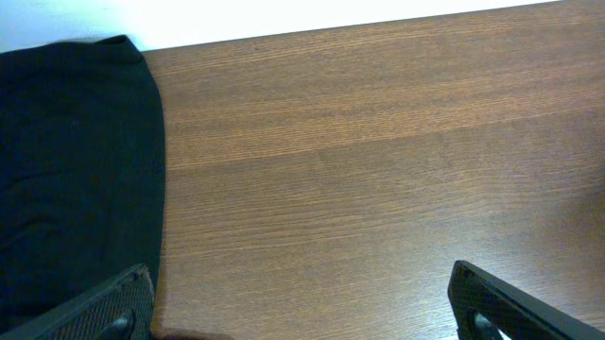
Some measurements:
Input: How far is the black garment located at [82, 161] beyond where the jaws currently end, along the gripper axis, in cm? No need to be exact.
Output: about 24 cm
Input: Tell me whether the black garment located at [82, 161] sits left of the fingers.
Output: yes
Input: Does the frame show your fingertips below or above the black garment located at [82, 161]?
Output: below
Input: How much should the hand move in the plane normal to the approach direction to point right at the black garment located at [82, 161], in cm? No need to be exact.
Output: 25 cm left, 7 cm down
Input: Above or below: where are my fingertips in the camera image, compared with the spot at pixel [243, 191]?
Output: below
